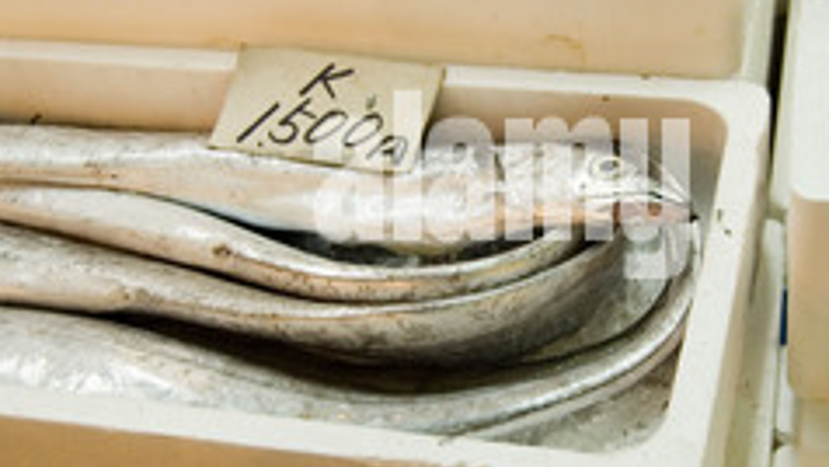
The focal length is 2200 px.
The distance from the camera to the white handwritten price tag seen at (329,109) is one hundred twenty-six centimetres.
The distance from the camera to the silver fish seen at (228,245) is one hundred twenty-one centimetres.
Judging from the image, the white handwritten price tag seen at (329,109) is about twelve centimetres long.
